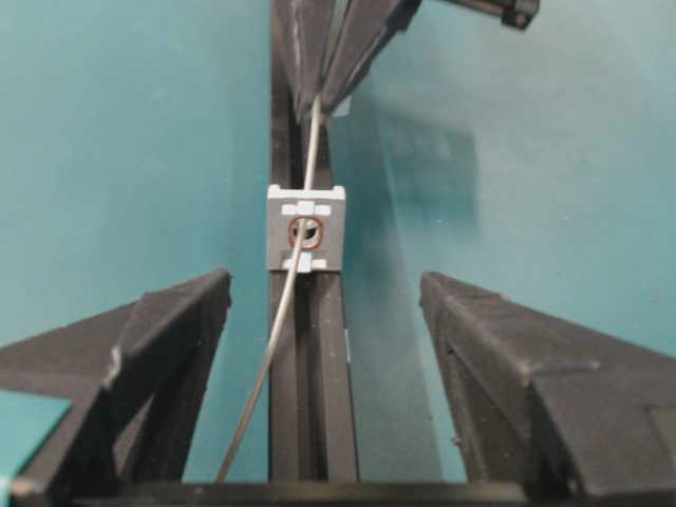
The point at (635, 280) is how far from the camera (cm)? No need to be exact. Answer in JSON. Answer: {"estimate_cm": 24}
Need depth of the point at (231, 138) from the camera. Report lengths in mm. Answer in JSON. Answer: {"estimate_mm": 277}
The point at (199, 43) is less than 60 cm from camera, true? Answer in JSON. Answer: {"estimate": true}
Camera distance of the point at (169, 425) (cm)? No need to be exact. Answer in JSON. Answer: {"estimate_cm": 12}
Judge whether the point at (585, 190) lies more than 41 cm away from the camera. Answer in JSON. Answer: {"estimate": false}
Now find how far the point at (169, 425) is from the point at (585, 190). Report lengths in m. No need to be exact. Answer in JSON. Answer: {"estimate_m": 0.21}
